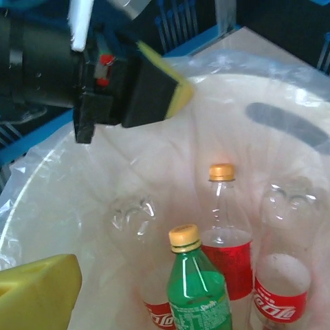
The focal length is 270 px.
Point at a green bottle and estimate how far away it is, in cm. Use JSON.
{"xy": [194, 289], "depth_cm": 25.9}
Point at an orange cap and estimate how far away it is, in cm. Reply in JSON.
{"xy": [222, 172], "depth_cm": 32.4}
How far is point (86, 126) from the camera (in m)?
0.184
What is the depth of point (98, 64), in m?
0.165
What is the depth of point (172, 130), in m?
0.284
